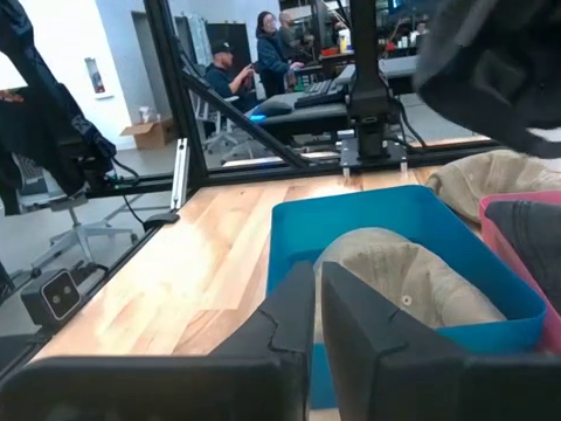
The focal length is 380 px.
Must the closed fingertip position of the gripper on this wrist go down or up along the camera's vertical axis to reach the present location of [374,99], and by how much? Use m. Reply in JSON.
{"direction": "up", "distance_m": 0.213}

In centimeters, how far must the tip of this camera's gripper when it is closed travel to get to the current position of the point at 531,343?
18.4

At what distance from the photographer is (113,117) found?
4267 mm

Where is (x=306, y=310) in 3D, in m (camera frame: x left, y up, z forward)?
(-0.005, -0.019, 0.073)

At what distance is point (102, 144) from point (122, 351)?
579 mm

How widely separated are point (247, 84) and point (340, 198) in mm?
3191

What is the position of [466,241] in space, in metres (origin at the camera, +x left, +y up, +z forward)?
(-0.163, -0.027, 0.328)

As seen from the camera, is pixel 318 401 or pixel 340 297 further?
pixel 318 401

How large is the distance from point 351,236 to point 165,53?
0.536 meters

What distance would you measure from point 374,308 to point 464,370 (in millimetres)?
36

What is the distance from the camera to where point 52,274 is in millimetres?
421

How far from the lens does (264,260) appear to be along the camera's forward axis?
19.72 inches

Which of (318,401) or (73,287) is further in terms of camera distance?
(73,287)

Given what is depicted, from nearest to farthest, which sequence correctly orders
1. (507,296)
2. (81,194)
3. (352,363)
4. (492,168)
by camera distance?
(352,363) < (507,296) < (492,168) < (81,194)

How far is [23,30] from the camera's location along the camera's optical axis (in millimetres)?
653

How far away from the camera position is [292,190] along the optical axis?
0.715 m

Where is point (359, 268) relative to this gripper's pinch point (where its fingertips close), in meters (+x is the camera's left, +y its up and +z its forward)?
(-0.060, -0.033, 0.232)

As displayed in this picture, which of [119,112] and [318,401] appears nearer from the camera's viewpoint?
[318,401]

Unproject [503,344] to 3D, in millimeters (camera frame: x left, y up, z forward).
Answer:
(-129, -77, 215)

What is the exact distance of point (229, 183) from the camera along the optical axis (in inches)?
31.65

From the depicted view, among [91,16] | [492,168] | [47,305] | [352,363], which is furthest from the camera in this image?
[91,16]

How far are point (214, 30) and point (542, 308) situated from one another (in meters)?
3.887

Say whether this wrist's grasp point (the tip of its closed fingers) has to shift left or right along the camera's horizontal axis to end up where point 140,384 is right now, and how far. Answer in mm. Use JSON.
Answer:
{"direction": "left", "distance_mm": 24}

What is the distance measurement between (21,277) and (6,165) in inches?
25.63

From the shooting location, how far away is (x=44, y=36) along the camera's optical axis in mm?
3876

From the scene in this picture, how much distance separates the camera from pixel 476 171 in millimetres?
515

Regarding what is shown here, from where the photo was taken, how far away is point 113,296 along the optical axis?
1.555 feet
